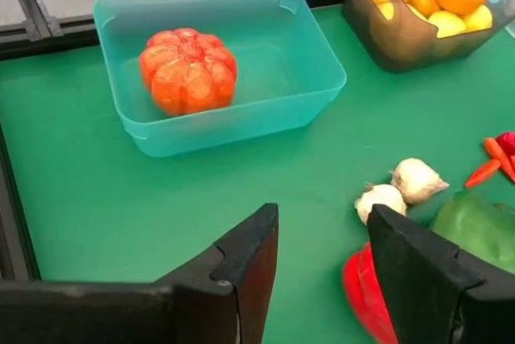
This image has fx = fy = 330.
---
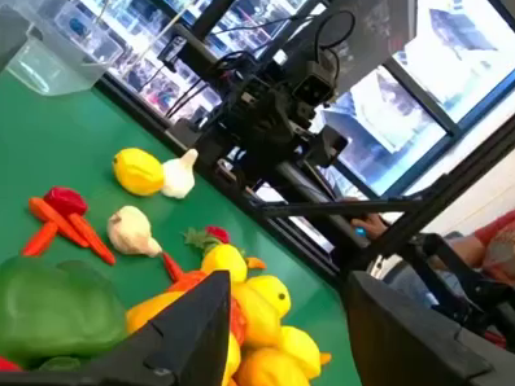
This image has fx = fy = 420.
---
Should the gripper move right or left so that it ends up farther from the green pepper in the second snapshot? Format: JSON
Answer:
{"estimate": "right"}
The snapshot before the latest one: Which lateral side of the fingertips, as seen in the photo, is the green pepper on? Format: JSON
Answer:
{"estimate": "right"}
